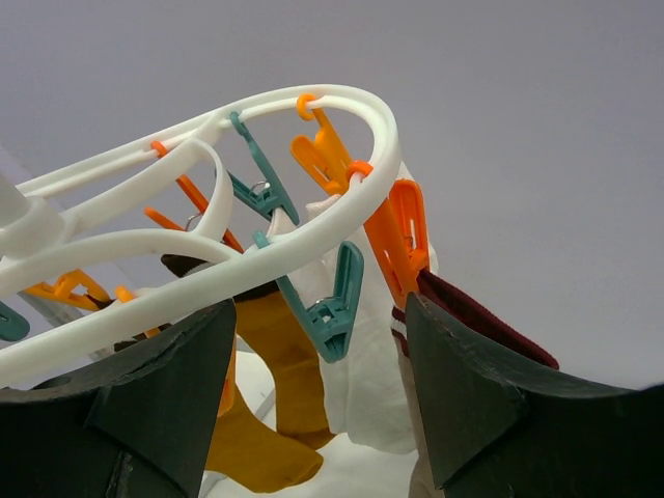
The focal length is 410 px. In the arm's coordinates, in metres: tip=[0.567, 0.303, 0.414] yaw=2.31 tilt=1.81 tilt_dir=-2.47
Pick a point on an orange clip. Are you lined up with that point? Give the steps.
Orange clip: at (60, 293)
Spot straight below the gripper: (319, 305)
Gap right in the image: about -0.132 m
Gap up in the image: about 0.041 m
Image right, in the arm's axes = (cos(yaw), sin(yaw)) = (cos(2.31), sin(2.31)) = (-0.674, 0.739)
Image up, in the arm's axes = (-sin(yaw), cos(yaw)) = (-0.739, -0.674)
Move = gap right * image right + gap up * image up = -0.132 * (-0.674, 0.739) + 0.041 * (-0.739, -0.674) = (0.059, -0.125) m
New position = tip + move = (0.567, 0.303) + (0.059, -0.125) = (0.626, 0.178) m
Length of the move = sqrt(0.059^2 + (-0.125)^2) = 0.138 m
Lined up (within 0.02 m)? 0.138 >= 0.02, so no
